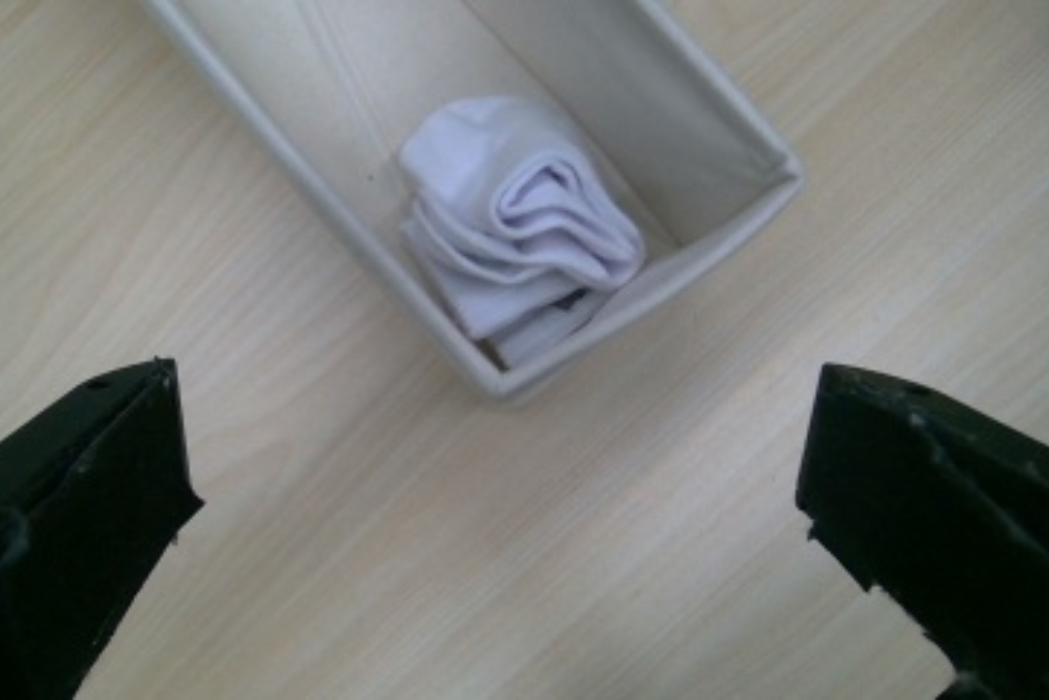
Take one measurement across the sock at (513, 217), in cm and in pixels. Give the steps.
Real span ~ 6.3 cm
Edges: (426, 271), (593, 169)
Span in pixels = sqrt((593 - 426)**2 + (271 - 169)**2) = 196 px
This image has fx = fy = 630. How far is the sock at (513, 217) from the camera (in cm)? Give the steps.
Distance = focal length * real span / span in pixels = 630 * 6.3 / 196 = 20.2 cm
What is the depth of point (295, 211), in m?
0.279
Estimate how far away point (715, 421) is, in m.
0.255
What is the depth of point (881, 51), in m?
0.259
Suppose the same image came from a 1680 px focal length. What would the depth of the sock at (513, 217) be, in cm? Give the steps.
Distance = focal length * real span / span in pixels = 1680 * 6.3 / 196 = 54.0 cm
